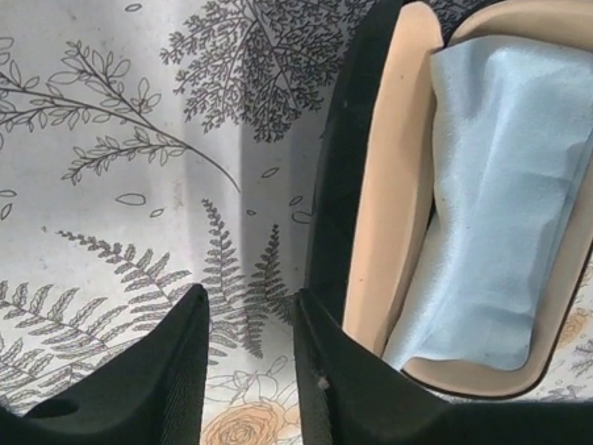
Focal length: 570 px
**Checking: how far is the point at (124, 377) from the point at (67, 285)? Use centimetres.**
9.3 centimetres.

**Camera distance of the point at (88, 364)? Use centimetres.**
18.7 centimetres.

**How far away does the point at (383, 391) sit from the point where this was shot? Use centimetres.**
8.2 centimetres.

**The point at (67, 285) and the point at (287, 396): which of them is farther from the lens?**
The point at (287, 396).

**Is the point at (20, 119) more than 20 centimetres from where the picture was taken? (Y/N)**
N.

